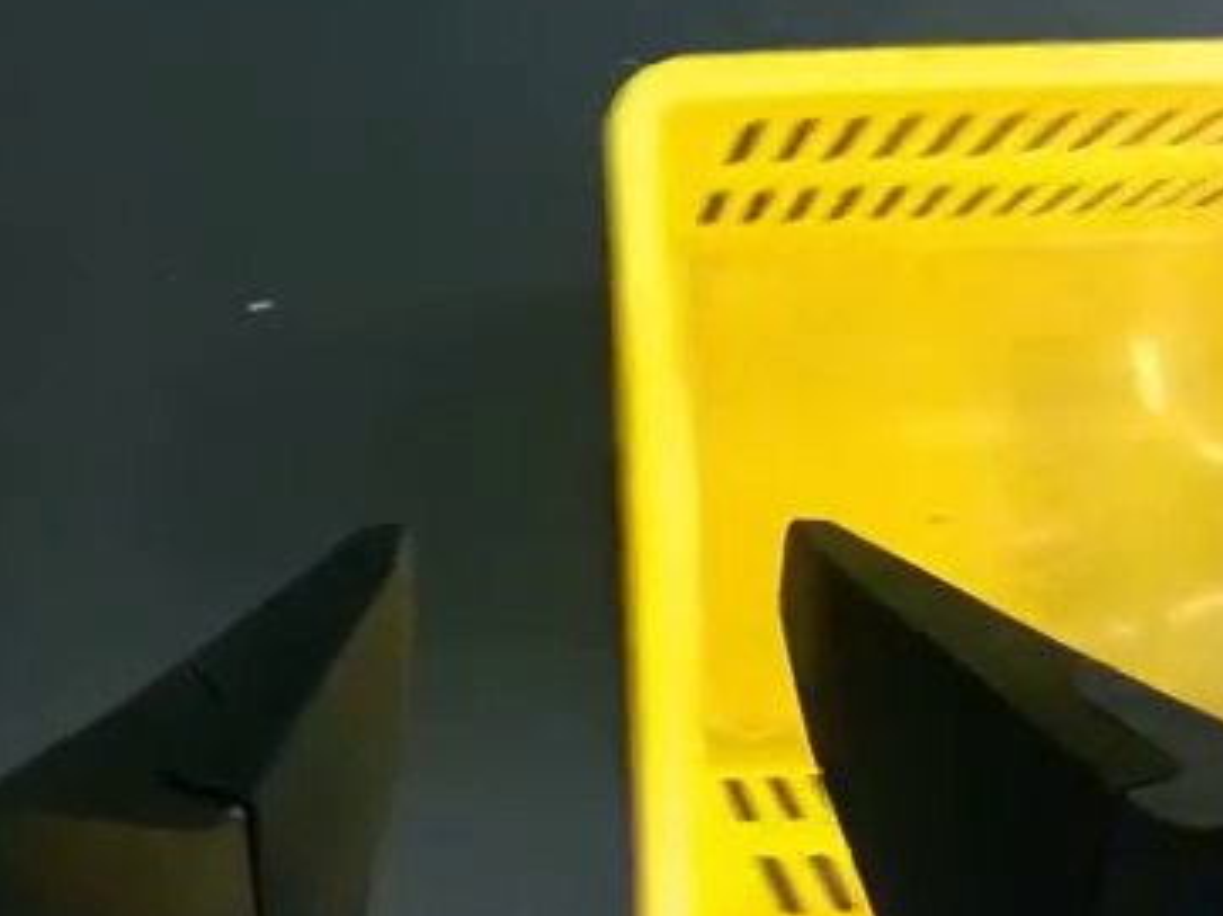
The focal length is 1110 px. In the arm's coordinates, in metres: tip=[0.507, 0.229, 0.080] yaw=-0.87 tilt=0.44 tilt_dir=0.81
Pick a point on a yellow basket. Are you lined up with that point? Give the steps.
Yellow basket: at (1109, 316)
Going straight down, the gripper lands at: (622, 574)
Error right in the image: about 0.085 m
Error up in the image: about 0.038 m
Image right, in the arm's axes = (cos(yaw), sin(yaw)) = (cos(-0.87), sin(-0.87)) = (0.645, -0.764)
Image up, in the arm's axes = (-sin(yaw), cos(yaw)) = (0.764, 0.645)
Move = error right * image right + error up * image up = 0.085 * (0.645, -0.764) + 0.038 * (0.764, 0.645) = (0.084, -0.040) m
Goal = tip + move = (0.507, 0.229) + (0.084, -0.040) = (0.591, 0.189) m
Distance to move = sqrt(0.084^2 + (-0.040)^2) = 0.093 m
Lined up (within 0.02 m)? 0.093 >= 0.02, so no
